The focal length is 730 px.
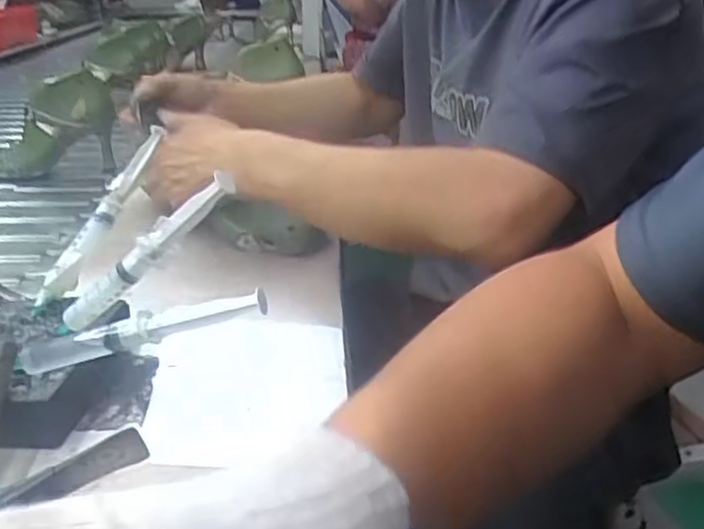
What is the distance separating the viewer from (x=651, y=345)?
0.354m

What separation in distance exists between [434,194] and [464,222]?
1.33 inches

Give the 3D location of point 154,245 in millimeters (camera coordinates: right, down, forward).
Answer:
(-118, -11, 437)

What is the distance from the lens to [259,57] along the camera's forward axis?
1.130 metres

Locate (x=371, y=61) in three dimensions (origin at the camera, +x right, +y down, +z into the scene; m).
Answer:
(0.025, -0.266, 0.957)

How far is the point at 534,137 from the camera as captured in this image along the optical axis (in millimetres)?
564

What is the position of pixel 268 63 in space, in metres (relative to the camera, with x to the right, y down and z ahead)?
(-0.129, -0.311, 1.135)

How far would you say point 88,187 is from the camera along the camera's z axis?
1.097m

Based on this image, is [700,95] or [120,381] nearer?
[120,381]

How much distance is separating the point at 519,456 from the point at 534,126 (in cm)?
32.2

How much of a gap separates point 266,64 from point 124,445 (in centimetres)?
88.7

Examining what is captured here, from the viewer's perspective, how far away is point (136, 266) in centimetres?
44.0

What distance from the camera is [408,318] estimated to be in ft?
3.190

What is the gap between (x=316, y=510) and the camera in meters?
0.191

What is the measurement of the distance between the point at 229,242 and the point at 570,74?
0.339 meters

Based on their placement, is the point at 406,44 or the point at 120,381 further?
the point at 406,44

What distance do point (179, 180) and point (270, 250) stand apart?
11.1 cm

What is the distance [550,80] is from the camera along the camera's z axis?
0.580 meters

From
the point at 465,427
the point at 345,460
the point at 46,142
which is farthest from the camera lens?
the point at 46,142

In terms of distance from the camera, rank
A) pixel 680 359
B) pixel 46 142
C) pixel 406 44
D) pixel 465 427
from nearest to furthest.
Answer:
pixel 465 427, pixel 680 359, pixel 406 44, pixel 46 142

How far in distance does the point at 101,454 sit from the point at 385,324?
63.0 centimetres

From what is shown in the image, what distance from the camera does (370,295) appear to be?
0.930 m

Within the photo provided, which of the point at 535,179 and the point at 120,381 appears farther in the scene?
the point at 535,179
